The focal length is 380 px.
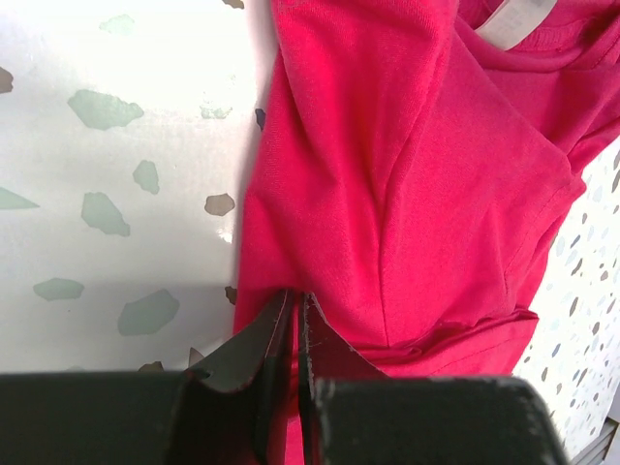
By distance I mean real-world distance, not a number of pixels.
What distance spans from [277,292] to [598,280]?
37.8cm

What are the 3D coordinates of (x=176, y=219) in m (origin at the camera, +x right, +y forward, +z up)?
(-0.044, 0.120, 0.005)

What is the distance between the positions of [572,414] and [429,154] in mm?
474

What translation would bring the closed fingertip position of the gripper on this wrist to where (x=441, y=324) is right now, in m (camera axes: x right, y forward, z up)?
(0.078, 0.062, -0.025)

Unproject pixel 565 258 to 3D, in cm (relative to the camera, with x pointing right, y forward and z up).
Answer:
(20.6, 30.9, -1.9)

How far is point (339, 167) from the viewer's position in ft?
0.45

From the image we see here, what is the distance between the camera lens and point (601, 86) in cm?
20.1

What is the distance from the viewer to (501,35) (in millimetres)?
169

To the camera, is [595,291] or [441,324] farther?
[595,291]

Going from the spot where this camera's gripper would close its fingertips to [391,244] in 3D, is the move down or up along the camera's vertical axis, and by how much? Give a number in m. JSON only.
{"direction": "up", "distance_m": 0.021}

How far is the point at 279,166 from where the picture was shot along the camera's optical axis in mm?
129

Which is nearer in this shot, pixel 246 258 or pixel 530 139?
pixel 246 258

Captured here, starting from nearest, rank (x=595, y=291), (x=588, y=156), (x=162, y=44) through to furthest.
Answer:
(x=162, y=44), (x=588, y=156), (x=595, y=291)

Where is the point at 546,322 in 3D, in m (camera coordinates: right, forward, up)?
(0.201, 0.327, -0.075)

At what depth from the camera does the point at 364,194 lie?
14.9cm

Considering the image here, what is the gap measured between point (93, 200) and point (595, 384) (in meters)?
0.61

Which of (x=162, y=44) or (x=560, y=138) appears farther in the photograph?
(x=560, y=138)

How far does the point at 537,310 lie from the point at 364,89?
0.27m

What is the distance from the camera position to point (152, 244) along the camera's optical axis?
4.64 inches

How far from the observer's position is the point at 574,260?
12.72 inches

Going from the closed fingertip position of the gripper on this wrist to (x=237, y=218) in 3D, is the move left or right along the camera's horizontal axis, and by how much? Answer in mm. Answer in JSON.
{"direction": "left", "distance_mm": 19}

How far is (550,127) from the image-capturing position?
0.21 meters

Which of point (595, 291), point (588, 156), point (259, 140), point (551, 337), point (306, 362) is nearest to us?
point (306, 362)

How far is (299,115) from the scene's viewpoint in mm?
128

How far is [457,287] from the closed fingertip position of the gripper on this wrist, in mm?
105

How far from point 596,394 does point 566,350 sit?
20.3 cm

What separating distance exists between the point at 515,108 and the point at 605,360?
1.487ft
